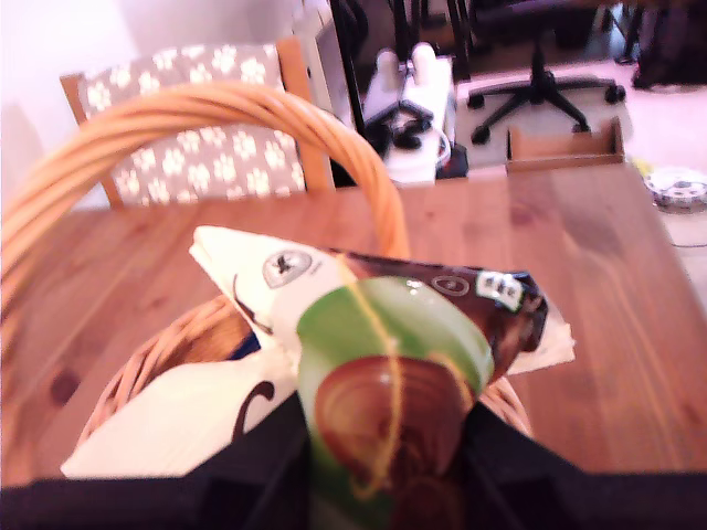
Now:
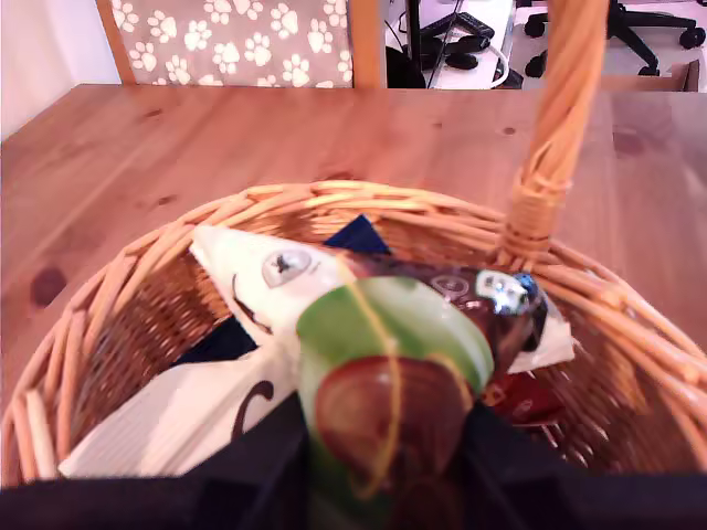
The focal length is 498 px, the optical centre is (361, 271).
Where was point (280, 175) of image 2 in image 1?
hidden
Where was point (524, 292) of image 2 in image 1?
moved
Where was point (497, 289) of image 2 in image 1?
moved
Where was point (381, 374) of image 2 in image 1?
moved
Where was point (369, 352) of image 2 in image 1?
moved
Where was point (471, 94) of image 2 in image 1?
[400, 187]
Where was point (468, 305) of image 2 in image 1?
moved
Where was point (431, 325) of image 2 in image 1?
moved
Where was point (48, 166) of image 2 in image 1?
[53, 285]
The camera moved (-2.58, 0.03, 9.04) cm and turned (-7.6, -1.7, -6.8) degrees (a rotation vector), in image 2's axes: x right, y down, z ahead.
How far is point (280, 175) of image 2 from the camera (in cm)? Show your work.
Match in image 1: hidden, so can't triangulate
Depth by eye ≈ 42.5 cm
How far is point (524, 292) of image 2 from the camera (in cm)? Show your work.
Match in image 1: it moved, so can't triangulate
Depth by eye ≈ 11.1 cm
